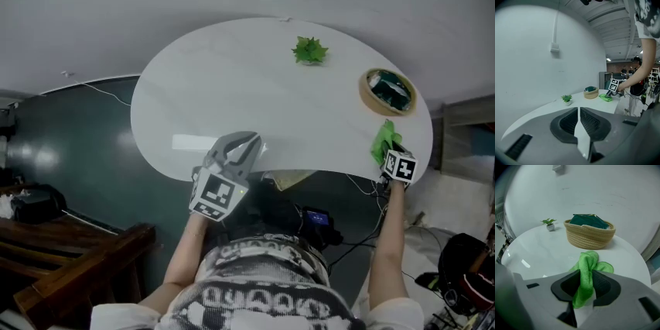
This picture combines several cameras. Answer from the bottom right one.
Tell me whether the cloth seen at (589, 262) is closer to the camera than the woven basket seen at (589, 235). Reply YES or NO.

YES

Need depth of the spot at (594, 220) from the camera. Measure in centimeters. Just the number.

17.6

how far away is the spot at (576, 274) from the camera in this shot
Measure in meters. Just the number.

0.088

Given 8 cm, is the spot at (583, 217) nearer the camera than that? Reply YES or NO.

NO

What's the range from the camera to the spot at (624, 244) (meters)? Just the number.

0.193

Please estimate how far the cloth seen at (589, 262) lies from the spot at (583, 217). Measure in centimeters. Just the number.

18.0

